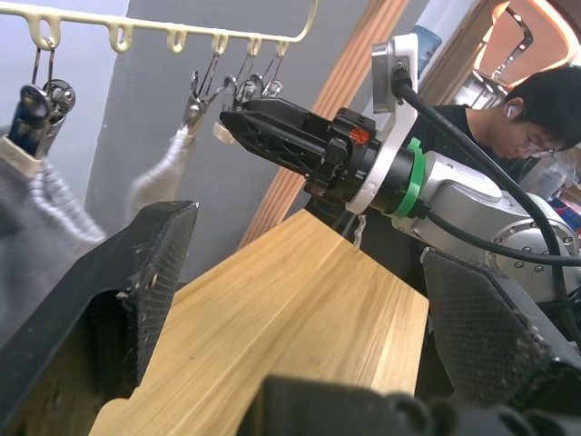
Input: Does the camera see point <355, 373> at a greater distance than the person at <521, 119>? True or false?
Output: False.
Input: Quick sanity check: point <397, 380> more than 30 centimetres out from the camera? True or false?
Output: True.
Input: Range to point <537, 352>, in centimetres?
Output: 6.1 centimetres.
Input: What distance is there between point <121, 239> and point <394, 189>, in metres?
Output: 0.186 metres.
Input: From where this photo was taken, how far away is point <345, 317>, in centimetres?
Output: 46.9 centimetres.
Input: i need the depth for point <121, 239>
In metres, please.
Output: 0.070 metres.
